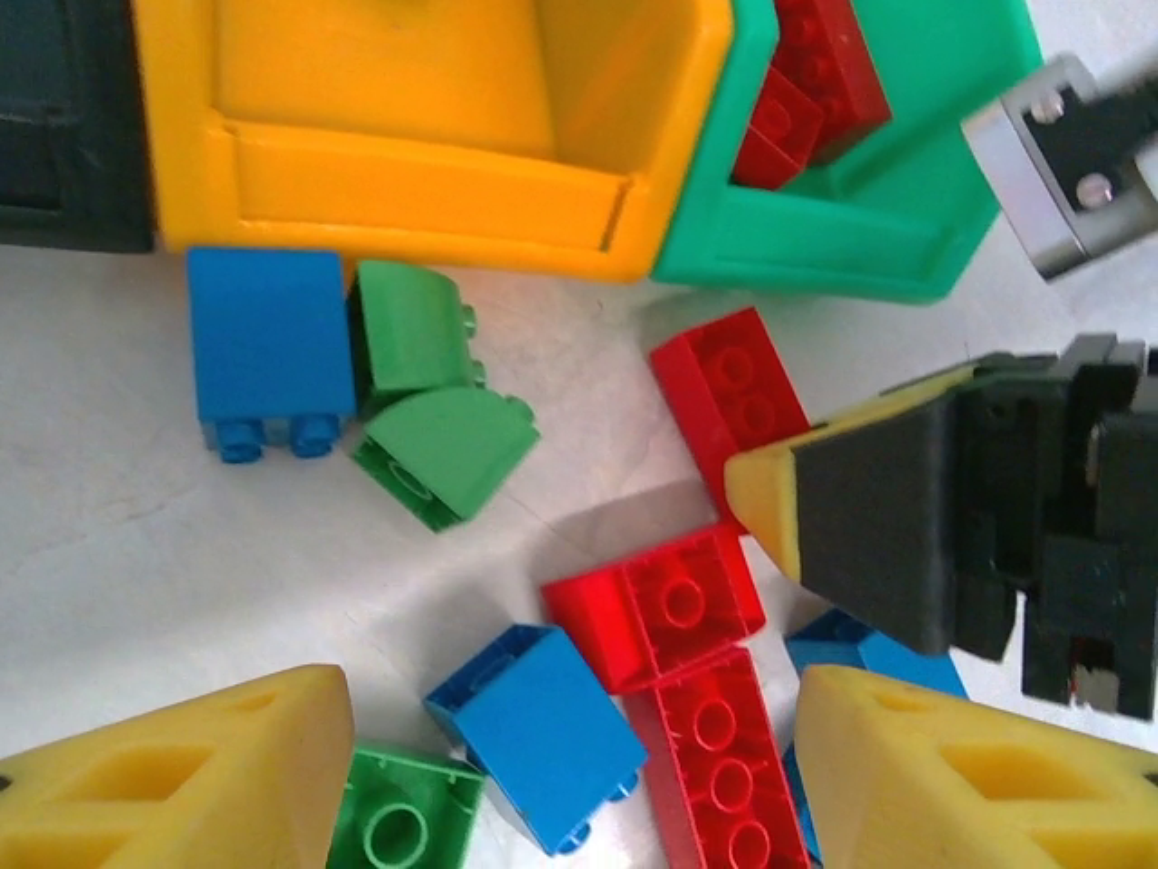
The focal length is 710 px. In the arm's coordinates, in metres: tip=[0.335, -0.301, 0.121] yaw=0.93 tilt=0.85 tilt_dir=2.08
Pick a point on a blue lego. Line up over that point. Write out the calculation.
Blue lego: at (266, 308)
Going straight down, the gripper lands at: (406, 681)
Error right in the picture ≈ -0.043 m
Error up in the picture ≈ 0.078 m
Picture right, in the arm's axes = (cos(yaw), sin(yaw)) = (cos(0.93), sin(0.93)) = (0.598, 0.802)
Picture up, in the arm's axes = (-sin(yaw), cos(yaw)) = (-0.802, 0.598)
Move = error right × picture right + error up × picture up = -0.043 × (0.598, 0.802) + 0.078 × (-0.802, 0.598) = (-0.088, 0.012) m
Goal = tip + move = (0.335, -0.301) + (-0.088, 0.012) = (0.247, -0.289) m
Distance to move = √((-0.088)² + 0.012²) = 0.089 m
Already lined up (within 0.02 m)? 0.089 ≥ 0.02, so no
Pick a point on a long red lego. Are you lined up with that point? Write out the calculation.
Long red lego: at (726, 384)
Going straight down, the gripper lands at: (406, 681)
Error right in the picture ≈ 0.087 m
Error up in the picture ≈ 0.085 m
Picture right, in the arm's axes = (cos(yaw), sin(yaw)) = (cos(0.93), sin(0.93)) = (0.598, 0.802)
Picture up, in the arm's axes = (-sin(yaw), cos(yaw)) = (-0.802, 0.598)
Move = error right × picture right + error up × picture up = 0.087 × (0.598, 0.802) + 0.085 × (-0.802, 0.598) = (-0.016, 0.121) m
Goal = tip + move = (0.335, -0.301) + (-0.016, 0.121) = (0.319, -0.180) m
Distance to move = √((-0.016)² + 0.121²) = 0.122 m
Lined up (within 0.02 m)? 0.122 ≥ 0.02, so no
